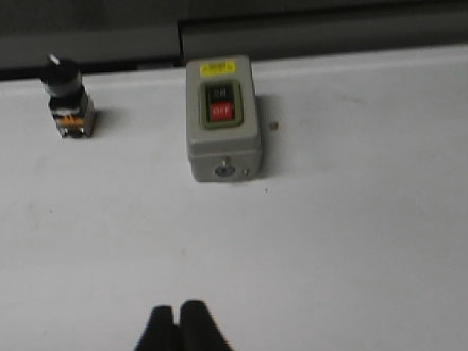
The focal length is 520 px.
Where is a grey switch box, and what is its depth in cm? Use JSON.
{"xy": [223, 130], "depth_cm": 40.9}
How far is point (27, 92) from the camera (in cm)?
54.5
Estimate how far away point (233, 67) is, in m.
0.45
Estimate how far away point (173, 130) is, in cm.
48.8
